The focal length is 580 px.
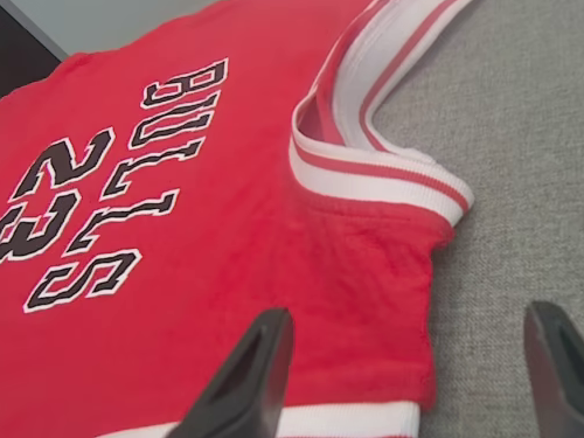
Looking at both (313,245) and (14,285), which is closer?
(313,245)

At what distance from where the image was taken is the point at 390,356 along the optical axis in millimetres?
145

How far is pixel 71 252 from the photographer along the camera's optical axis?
0.936ft

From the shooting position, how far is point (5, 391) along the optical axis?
0.250m

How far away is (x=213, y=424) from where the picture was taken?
0.261 feet

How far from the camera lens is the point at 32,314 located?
0.274m

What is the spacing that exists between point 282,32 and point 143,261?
13.8cm

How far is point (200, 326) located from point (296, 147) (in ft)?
0.224

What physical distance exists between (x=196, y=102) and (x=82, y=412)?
0.162 m

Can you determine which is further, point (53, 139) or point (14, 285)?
point (53, 139)

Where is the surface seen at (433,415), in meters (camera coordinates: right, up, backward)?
(0.036, -0.050, -0.140)

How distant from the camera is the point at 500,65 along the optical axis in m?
0.198

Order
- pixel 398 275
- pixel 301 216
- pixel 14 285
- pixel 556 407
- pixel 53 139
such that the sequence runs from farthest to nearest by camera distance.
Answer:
pixel 53 139
pixel 14 285
pixel 301 216
pixel 398 275
pixel 556 407

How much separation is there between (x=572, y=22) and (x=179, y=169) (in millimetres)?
178

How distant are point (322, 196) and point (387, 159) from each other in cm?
2.3

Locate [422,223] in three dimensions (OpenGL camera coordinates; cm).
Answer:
(3.6, -0.1, -15.4)

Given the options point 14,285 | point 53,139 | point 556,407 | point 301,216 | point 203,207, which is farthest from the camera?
point 53,139

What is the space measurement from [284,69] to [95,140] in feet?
0.450

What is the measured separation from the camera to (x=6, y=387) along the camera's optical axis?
0.827ft

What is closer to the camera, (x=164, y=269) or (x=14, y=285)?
(x=164, y=269)

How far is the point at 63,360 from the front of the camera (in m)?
0.237

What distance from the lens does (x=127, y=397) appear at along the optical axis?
0.659 feet

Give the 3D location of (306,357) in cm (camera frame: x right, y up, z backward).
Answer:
(0.4, -4.0, -16.5)
